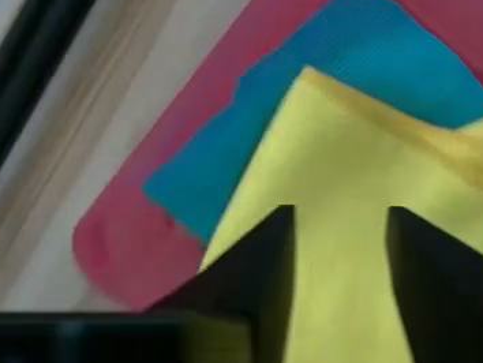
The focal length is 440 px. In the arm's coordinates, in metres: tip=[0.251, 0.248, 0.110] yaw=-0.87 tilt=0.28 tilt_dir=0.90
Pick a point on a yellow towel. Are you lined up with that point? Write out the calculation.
Yellow towel: at (352, 160)
Spot straight below the gripper: (343, 179)
Offset right in the picture ≈ 0.004 m
Offset up in the picture ≈ 0.008 m
Picture right, in the arm's axes = (cos(yaw), sin(yaw)) = (cos(-0.87), sin(-0.87)) = (0.645, -0.764)
Picture up, in the arm's axes = (-sin(yaw), cos(yaw)) = (0.764, 0.645)
Move = offset right · picture right + offset up · picture up = 0.004 · (0.645, -0.764) + 0.008 · (0.764, 0.645) = (0.009, 0.002) m
Target = tip + move = (0.251, 0.248) + (0.009, 0.002) = (0.260, 0.250) m
Length of the move = √(0.009² + 0.002²) = 0.009 m
Lined up (within 0.02 m)? 0.009 < 0.02, so yes
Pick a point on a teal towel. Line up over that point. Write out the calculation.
Teal towel: at (362, 40)
Spot straight below the gripper: (343, 179)
Offset right in the picture ≈ 0.009 m
Offset up in the picture ≈ 0.065 m
Picture right, in the arm's axes = (cos(yaw), sin(yaw)) = (cos(-0.87), sin(-0.87)) = (0.645, -0.764)
Picture up, in the arm's axes = (-sin(yaw), cos(yaw)) = (0.764, 0.645)
Move = offset right · picture right + offset up · picture up = 0.009 · (0.645, -0.764) + 0.065 · (0.764, 0.645) = (0.055, 0.035) m
Target = tip + move = (0.251, 0.248) + (0.055, 0.035) = (0.306, 0.283) m
Length of the move = √(0.055² + 0.035²) = 0.065 m
Lined up before moving (within 0.02 m)? 0.065 ≥ 0.02, so no
